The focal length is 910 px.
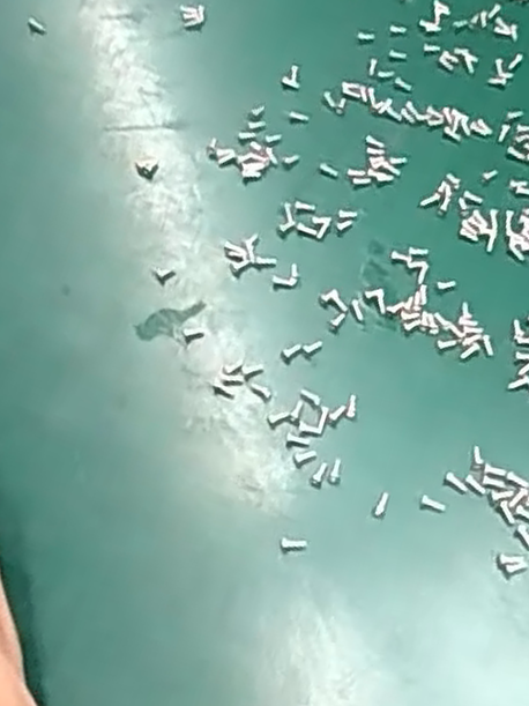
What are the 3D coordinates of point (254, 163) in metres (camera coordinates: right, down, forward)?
(-0.002, -0.044, 0.209)

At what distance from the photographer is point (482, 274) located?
0.189 metres

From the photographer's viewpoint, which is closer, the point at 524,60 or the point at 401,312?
the point at 401,312

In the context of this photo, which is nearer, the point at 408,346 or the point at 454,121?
the point at 408,346

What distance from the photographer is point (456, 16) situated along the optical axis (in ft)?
0.759

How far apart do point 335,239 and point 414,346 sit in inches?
1.24

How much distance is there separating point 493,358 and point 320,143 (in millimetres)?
68

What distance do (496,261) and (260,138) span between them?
6.3 centimetres

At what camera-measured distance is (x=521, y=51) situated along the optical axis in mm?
223

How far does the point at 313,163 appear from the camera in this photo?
0.687 feet

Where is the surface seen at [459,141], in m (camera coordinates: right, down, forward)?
(0.046, -0.050, 0.210)

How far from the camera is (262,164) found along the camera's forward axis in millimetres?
210

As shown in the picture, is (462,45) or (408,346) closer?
(408,346)

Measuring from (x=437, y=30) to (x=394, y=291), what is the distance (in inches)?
3.24

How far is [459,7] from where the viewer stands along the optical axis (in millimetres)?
235

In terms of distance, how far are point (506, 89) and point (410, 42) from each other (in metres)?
0.029

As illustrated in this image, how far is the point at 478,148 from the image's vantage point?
208 millimetres

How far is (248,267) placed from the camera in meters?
0.195

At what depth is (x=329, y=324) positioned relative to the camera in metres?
0.187

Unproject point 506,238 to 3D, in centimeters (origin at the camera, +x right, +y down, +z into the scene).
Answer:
(5.3, -2.5, 19.4)
